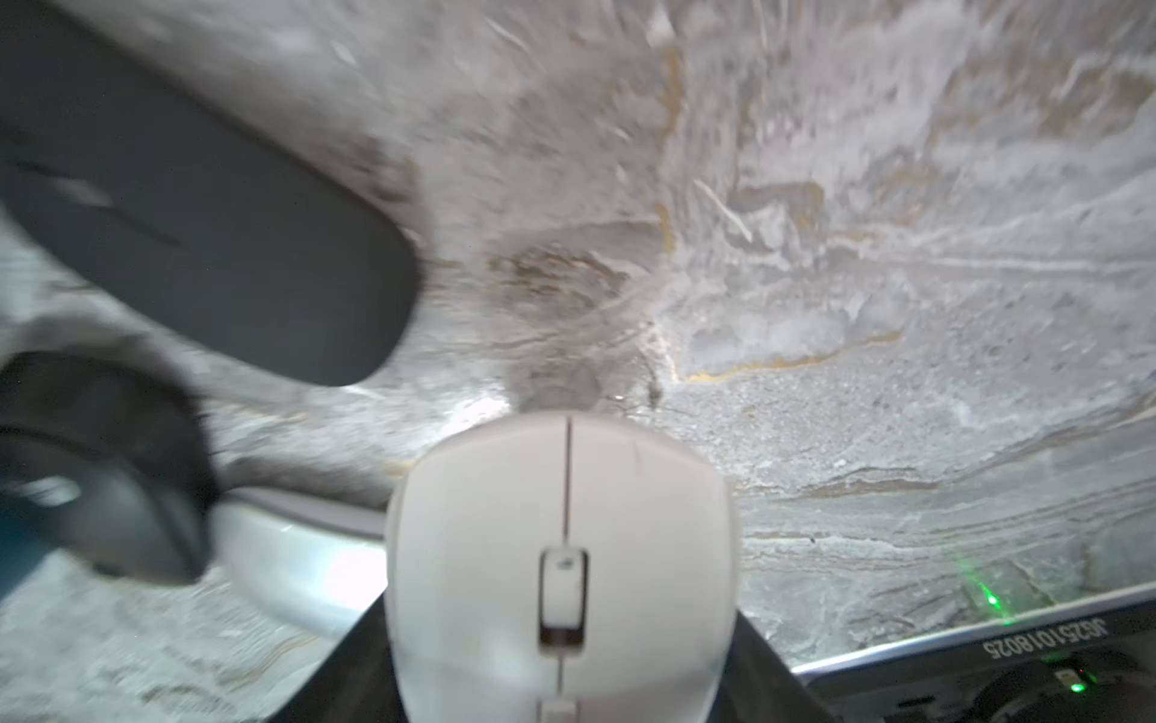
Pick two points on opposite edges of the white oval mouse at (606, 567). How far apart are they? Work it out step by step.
Physical size ≈ 5.7 cm
Edge pixels: (388, 567), (736, 567)
Apparent size = 736 − 388 = 348 px
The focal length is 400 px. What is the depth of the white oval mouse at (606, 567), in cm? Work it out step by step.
Depth = focal length × physical size / apparent size = 400 × 5.7 / 348 = 6.6 cm
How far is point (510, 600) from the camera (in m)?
0.06
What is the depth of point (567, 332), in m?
0.13
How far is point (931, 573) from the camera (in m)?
0.17
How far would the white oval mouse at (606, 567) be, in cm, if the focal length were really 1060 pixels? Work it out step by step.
Depth = focal length × physical size / apparent size = 1060 × 5.7 / 348 = 17.4 cm
